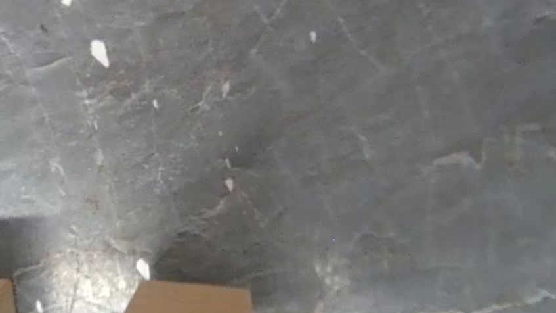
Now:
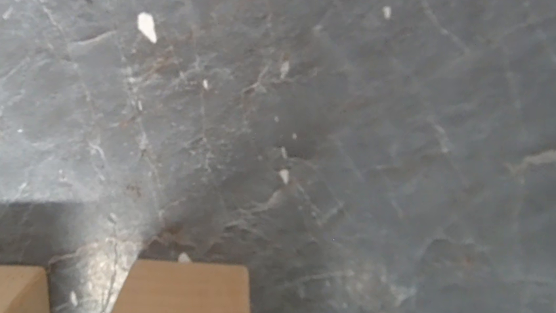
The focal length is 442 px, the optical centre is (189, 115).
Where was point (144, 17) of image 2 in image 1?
[96, 44]
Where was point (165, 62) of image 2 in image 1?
[117, 85]
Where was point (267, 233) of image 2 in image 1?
[216, 236]
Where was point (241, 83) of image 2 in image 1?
[187, 102]
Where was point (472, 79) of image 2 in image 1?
[388, 93]
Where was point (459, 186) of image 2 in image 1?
[381, 187]
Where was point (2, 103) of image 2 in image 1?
out of view
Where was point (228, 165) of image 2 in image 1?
[179, 176]
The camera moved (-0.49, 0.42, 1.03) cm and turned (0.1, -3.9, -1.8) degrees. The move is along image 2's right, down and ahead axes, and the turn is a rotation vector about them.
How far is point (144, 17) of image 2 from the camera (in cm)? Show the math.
Match in image 1: (96, 44)
Lens distortion: small, but non-square pixels can throw off triangulation
Estimated depth: about 10.5 cm
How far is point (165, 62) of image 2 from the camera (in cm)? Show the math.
Match in image 1: (117, 85)
Lens distortion: small
With the camera's turn undone = (117, 85) rotated by (-0.1, 3.9, 1.8) degrees = (149, 84)
Parallax in y = 84 - 62 = 22 px
Pixels from centre = 84 - 115 = -31 px
Depth = (focal length * move down - pixels from centre * move ahead) / parallax = (442 * 0.42 - (-31) * 1.03) / 22 = (185.64 - (-31.93)) / 22 = 217.57 / 22 = 9.9 cm
